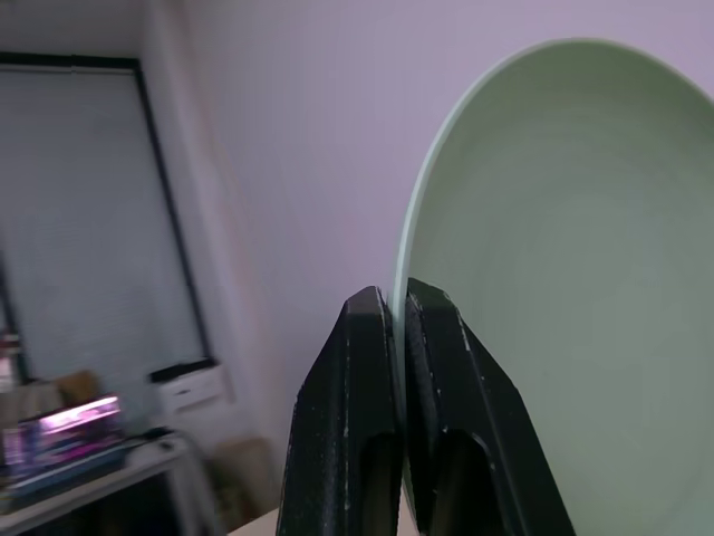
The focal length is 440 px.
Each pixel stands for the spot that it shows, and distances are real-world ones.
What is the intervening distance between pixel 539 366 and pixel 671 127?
95 millimetres

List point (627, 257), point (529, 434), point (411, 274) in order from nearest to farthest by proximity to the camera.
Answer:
point (529, 434), point (411, 274), point (627, 257)

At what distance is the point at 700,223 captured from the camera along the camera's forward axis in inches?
5.87

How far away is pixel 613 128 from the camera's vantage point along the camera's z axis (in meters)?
0.139

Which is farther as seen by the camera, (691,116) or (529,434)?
(691,116)

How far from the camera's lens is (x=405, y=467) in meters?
0.072

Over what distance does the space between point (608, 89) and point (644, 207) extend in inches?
1.65

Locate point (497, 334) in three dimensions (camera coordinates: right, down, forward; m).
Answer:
(0.040, 0.018, 0.120)

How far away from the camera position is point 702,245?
0.148 metres

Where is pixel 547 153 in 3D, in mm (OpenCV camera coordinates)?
(59, -35, 130)

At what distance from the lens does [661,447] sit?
5.13 inches

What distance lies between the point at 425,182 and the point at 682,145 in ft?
0.383

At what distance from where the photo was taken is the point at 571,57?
11.9 cm

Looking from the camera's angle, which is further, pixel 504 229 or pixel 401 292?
pixel 504 229

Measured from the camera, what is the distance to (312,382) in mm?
66

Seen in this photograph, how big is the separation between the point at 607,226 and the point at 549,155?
0.107 ft

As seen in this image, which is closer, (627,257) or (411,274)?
(411,274)

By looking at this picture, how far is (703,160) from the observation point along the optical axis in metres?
0.148

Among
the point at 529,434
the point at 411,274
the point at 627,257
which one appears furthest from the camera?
the point at 627,257

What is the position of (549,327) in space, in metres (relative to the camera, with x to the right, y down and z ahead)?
(0.059, 0.017, 0.128)

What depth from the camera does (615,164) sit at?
14.2 centimetres

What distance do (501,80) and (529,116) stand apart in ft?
0.065

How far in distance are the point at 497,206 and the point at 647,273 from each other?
6.4 cm
